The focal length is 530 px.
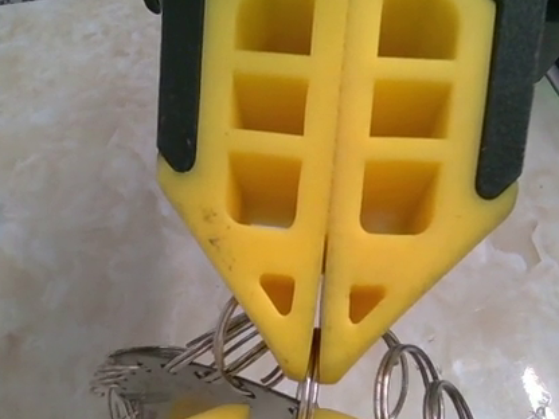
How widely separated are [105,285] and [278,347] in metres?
0.25

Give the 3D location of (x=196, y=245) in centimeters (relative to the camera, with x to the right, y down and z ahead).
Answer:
(-4.9, 2.1, 31.5)

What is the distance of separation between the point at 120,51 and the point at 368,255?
1.428 ft

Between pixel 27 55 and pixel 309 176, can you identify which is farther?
pixel 27 55

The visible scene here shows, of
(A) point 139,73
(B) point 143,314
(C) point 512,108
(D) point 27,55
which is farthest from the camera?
(D) point 27,55

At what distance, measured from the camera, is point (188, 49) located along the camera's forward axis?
7.4 cm

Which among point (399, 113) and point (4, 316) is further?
point (4, 316)

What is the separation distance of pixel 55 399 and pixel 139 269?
83mm

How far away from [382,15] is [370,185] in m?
0.02

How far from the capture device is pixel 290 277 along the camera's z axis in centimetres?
7.4

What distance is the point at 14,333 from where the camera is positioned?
0.28 meters

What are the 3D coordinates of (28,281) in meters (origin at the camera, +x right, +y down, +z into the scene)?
(-0.148, 0.042, 0.307)

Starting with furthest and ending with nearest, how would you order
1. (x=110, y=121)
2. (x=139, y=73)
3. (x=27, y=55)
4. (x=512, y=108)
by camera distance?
1. (x=27, y=55)
2. (x=139, y=73)
3. (x=110, y=121)
4. (x=512, y=108)

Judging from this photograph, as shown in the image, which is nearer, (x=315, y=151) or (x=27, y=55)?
(x=315, y=151)

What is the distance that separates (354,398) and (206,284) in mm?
103

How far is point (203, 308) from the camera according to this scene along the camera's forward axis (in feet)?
0.94

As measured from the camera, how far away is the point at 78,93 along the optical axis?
424mm

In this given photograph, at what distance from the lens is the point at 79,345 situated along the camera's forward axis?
10.89 inches

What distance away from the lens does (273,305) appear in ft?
0.25

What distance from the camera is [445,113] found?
0.240ft

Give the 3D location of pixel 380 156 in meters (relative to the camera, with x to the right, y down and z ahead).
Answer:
(0.014, -0.007, 0.073)

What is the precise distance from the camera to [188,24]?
0.07 metres
